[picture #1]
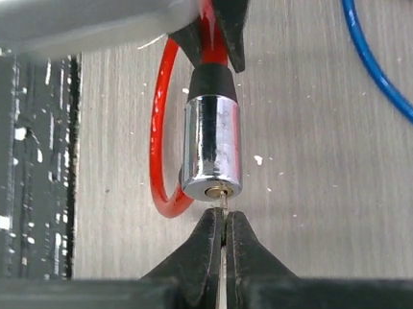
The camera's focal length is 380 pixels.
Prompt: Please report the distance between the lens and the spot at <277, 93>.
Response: Around 39.8 cm

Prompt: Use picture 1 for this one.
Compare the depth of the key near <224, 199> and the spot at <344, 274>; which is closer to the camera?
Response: The key near <224, 199>

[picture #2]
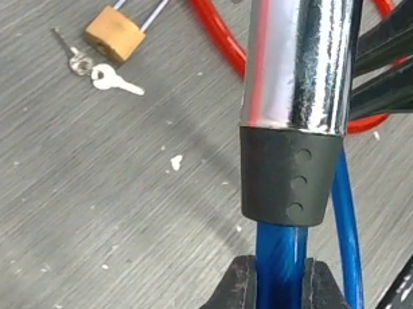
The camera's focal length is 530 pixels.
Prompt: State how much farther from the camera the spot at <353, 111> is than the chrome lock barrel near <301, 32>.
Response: Around 9.5 cm

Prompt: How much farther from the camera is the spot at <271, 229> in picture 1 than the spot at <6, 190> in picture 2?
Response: 5.9 cm

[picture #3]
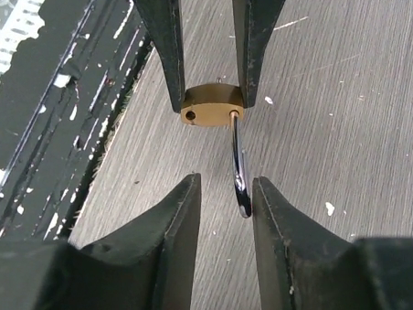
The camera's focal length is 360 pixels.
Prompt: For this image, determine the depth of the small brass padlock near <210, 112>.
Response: Around 17.2 cm

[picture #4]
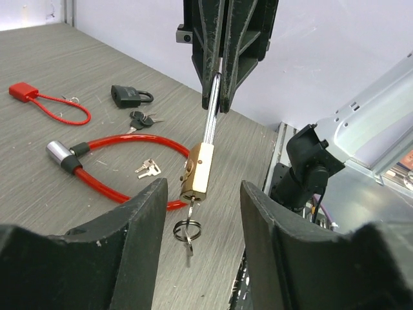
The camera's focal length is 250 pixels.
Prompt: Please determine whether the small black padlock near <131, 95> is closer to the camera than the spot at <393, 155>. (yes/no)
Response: Yes

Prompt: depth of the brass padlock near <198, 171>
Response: Around 12.0 cm

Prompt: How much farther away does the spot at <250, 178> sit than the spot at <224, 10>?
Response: Around 35.5 cm

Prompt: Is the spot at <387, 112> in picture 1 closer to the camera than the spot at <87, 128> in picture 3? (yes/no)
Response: No

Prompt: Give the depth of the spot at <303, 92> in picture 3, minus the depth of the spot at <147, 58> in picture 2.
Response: -5.2 cm

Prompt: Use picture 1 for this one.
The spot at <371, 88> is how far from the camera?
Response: Around 38.9 cm

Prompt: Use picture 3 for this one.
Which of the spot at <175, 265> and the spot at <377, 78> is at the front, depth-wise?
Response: The spot at <175, 265>

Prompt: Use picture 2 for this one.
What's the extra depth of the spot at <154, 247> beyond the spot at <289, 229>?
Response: Around 22.2 cm

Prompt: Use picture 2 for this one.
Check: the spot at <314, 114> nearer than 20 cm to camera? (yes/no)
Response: Yes

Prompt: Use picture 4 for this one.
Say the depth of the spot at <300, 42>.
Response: Around 61.4 cm

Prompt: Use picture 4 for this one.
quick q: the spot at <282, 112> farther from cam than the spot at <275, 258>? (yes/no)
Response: Yes

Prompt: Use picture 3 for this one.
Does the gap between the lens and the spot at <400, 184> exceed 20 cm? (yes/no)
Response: Yes

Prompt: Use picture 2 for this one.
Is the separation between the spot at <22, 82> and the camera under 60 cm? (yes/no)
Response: Yes

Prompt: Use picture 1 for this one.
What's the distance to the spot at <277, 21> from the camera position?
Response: Around 41.2 cm

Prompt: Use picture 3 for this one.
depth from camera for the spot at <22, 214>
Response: Around 29.6 cm

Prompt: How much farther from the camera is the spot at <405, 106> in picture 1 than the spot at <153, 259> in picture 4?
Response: 26.3 cm

